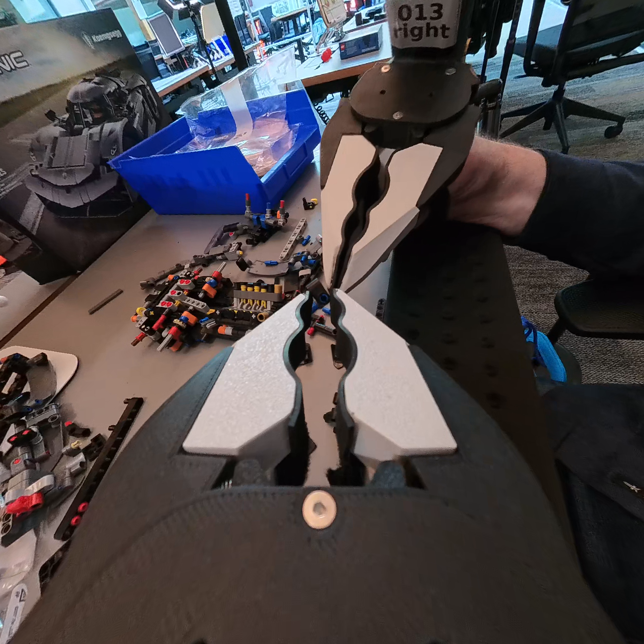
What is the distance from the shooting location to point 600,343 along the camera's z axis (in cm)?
88.2

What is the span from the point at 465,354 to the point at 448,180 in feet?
0.364

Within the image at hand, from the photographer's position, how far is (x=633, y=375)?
0.803m

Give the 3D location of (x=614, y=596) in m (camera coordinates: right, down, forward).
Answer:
(0.181, 0.170, 0.167)

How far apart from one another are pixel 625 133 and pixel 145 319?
251.2cm

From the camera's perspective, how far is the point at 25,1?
4.441m

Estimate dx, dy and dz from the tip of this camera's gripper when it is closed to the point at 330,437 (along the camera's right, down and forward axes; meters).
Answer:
(0.006, 0.097, 0.040)

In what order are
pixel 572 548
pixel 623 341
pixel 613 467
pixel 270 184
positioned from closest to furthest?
pixel 572 548 < pixel 613 467 < pixel 270 184 < pixel 623 341

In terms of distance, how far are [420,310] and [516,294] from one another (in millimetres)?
1084

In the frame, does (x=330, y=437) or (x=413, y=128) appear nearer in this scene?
(x=413, y=128)

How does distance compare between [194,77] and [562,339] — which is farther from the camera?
[194,77]

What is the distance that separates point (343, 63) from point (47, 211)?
1493mm

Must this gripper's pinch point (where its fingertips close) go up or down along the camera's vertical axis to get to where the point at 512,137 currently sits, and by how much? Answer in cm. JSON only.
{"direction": "up", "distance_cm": 119.7}

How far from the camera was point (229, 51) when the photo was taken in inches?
106.81

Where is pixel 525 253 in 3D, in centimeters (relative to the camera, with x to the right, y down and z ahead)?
(88.2, -29.7, 117.4)

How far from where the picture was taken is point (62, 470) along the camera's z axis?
0.730ft

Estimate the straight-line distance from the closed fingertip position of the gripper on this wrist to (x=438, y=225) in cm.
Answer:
19.1

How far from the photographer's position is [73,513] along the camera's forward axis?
193 mm

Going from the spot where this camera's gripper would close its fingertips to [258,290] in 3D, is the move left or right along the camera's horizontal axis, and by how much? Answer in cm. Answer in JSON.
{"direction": "left", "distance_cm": 6.2}

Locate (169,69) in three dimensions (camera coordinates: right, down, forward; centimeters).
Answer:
(-171.5, -283.4, 303.4)

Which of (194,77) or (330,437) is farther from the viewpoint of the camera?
(194,77)

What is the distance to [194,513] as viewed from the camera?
0.049 metres

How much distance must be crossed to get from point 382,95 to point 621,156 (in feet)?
6.849

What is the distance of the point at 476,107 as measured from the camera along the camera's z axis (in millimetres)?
157

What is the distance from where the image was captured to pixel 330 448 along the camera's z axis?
18.7cm

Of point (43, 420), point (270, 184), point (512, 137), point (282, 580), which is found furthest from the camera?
point (512, 137)

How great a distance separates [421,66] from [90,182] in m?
0.537
